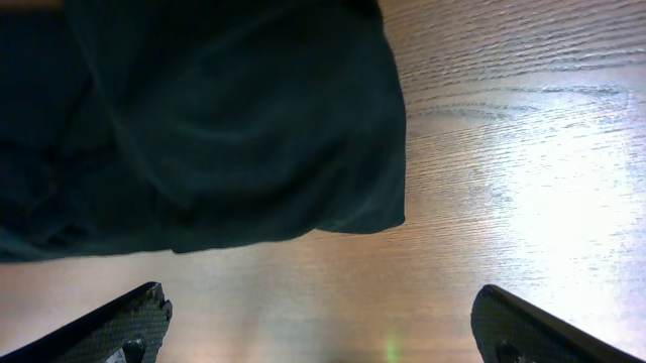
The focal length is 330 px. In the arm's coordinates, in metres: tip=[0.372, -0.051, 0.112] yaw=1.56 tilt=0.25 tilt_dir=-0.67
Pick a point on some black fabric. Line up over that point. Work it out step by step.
Black fabric: at (223, 120)
Spot straight below the gripper: (351, 129)
Error right in the picture ≈ -0.075 m
Error up in the picture ≈ 0.000 m
Picture right, in the arm's axes = (cos(yaw), sin(yaw)) = (cos(1.56), sin(1.56)) = (0.011, 1.000)
Picture up, in the arm's axes = (-sin(yaw), cos(yaw)) = (-1.000, 0.011)
Move = error right × picture right + error up × picture up = -0.075 × (0.011, 1.000) + 0.000 × (-1.000, 0.011) = (-0.001, -0.075) m
Target = tip + move = (0.372, -0.051) + (-0.001, -0.075) = (0.371, -0.126) m
Distance to move = √((-0.001)² + (-0.075)²) = 0.075 m
Already lined up (within 0.02 m)? 0.075 ≥ 0.02, so no
